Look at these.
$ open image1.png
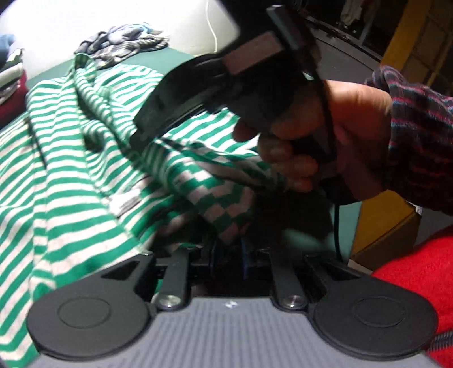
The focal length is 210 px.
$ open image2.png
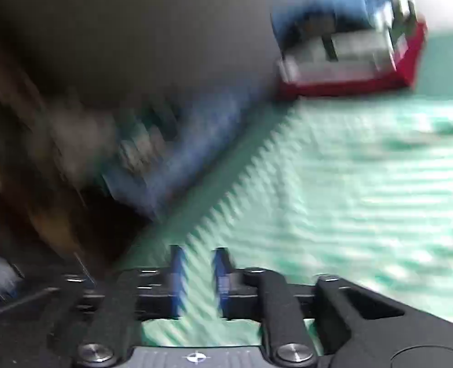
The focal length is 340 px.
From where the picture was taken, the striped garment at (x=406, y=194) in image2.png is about 34.9 centimeters away.
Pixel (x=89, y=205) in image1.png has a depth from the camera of 15.0 centimeters.
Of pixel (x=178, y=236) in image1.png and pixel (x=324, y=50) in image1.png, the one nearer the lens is pixel (x=178, y=236) in image1.png.
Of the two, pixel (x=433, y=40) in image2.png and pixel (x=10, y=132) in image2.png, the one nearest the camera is pixel (x=433, y=40) in image2.png.
